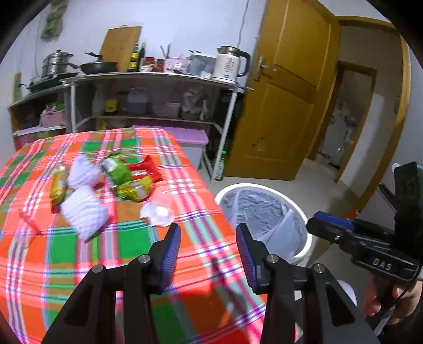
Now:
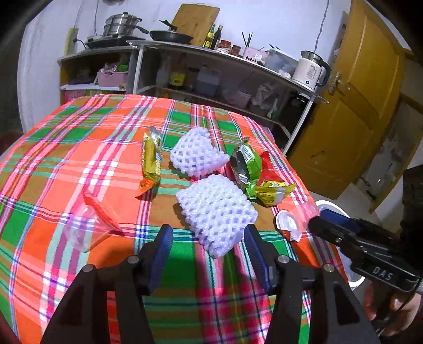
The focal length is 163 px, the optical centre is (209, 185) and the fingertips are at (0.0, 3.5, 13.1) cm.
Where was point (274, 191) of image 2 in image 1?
[133, 187]
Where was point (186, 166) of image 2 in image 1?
[74, 185]
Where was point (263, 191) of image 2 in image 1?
[125, 189]
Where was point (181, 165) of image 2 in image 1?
[71, 185]
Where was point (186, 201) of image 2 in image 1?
[64, 209]
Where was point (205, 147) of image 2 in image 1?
[84, 168]
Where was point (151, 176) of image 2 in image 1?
[53, 197]
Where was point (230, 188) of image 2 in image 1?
[85, 195]
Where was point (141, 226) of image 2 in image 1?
[51, 228]
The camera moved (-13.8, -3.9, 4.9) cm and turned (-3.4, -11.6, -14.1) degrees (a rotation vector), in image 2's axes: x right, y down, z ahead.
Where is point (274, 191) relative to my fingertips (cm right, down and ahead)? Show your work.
Same point in image 1: (133, 187)
Lens distortion: too large to triangulate
Depth by eye ≈ 18.3 cm
Right of the camera ≈ 7.7 cm
Down from the camera ≈ 0.8 cm
From the fingertips = (right, down, depth) - fingertips = (7.7, 0.8, 18.3) - (0.0, 3.5, 13.1) = (7.7, -2.7, 5.2) cm
Between the fingers? no
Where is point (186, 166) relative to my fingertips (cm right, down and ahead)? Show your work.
Same point in image 1: (74, 185)
Lens distortion: too large to triangulate
Depth by eye ≈ 18.4 cm
Right of the camera = (x - centre x) · depth / focal length = (186 - 209) · 18.4 / 163 = -2.6 cm
Down from the camera = (y - centre y) · depth / focal length = (166 - 185) · 18.4 / 163 = -2.1 cm
From the fingertips = (right, down, depth) - fingertips = (-2.6, -2.1, 18.4) - (0.0, 3.5, 13.1) = (-2.6, -5.6, 5.3) cm
Between the fingers? no
